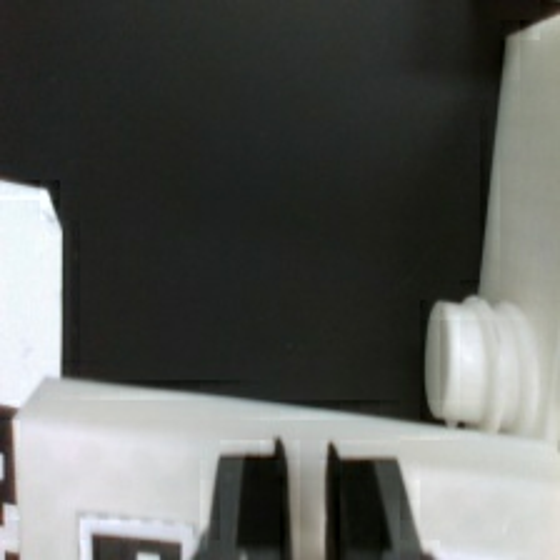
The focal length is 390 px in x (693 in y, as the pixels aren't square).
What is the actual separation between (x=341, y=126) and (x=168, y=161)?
6.4 centimetres

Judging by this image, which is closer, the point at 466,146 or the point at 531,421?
the point at 531,421

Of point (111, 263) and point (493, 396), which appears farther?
point (111, 263)

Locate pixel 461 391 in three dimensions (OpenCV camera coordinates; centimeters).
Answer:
(5.1, 1.9, 11.4)

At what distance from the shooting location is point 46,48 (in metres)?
0.14

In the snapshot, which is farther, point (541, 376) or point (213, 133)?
point (213, 133)

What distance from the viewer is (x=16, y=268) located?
0.15 m

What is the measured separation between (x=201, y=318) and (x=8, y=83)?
84mm

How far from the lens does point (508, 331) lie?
0.380 ft

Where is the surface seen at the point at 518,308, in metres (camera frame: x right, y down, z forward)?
(0.072, 0.006, 0.121)

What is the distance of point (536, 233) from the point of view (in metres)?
0.12

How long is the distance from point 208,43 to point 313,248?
5.6cm

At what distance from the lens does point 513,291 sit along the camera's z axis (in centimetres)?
12.6

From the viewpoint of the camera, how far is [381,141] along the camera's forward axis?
145mm

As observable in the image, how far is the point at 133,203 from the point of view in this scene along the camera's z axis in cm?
14.7

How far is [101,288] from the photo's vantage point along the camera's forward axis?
0.15m

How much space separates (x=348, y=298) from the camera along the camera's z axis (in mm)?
151

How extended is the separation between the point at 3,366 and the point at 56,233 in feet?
0.12

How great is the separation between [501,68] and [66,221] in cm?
16.2

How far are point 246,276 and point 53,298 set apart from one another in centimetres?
7.3

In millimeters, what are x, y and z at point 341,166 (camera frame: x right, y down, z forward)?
(21, -23, 145)
